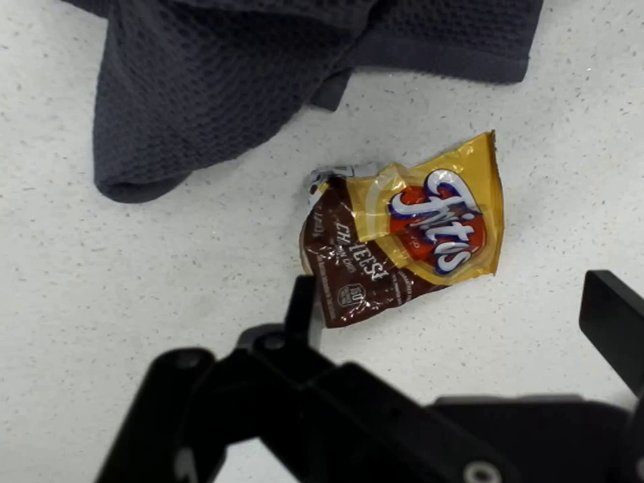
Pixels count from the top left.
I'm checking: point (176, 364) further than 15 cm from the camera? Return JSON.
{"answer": false}
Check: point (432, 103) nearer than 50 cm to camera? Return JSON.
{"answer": true}
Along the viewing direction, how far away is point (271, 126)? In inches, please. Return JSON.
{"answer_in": 8.7}
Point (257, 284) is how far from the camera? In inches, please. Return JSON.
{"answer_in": 13.5}
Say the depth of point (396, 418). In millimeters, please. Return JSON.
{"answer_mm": 84}
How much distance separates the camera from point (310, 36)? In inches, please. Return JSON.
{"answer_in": 8.3}
